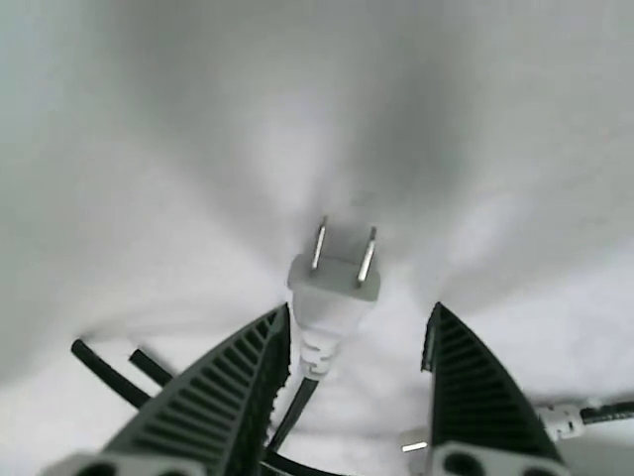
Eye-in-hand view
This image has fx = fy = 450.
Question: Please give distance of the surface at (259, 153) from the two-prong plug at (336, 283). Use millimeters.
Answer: 39 mm.

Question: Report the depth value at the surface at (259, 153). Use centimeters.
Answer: 11.5 cm.

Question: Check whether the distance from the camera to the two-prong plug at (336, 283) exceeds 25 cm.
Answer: No.

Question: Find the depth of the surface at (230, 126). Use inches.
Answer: 4.5 in.

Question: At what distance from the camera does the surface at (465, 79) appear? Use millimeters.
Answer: 98 mm.

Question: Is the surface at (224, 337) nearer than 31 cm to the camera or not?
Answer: Yes.

